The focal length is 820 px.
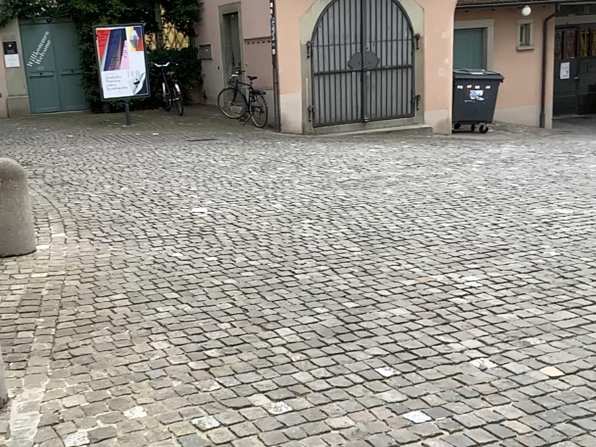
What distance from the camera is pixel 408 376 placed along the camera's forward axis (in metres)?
3.73

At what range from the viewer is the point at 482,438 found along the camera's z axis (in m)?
3.14

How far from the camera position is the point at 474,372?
379 cm

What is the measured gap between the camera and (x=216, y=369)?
12.3 feet

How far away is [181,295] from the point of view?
4.81 metres

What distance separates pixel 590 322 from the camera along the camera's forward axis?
449 cm

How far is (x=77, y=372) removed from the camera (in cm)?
370

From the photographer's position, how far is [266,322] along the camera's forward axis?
440 centimetres
